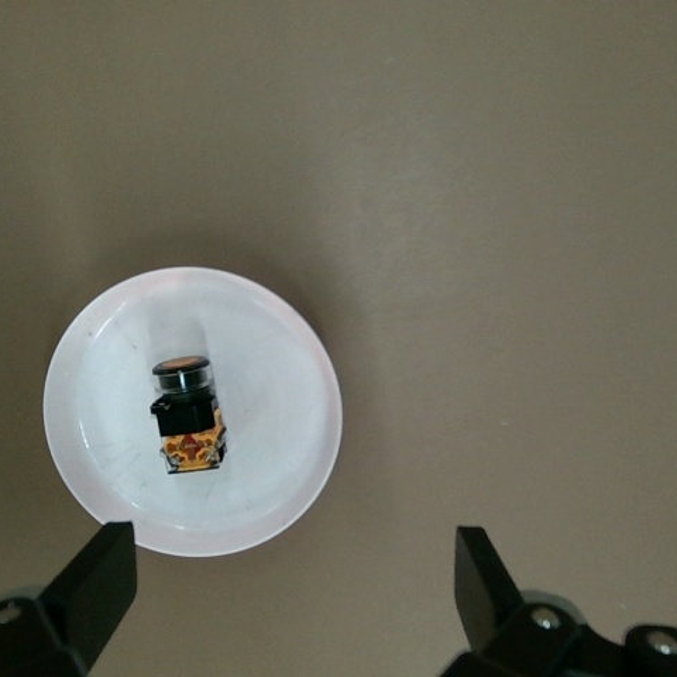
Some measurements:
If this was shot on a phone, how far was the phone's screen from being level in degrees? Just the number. 7
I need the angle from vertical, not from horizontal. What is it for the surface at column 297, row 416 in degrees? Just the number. 83
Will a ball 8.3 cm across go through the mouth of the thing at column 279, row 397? yes
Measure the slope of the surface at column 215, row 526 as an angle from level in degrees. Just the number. 21
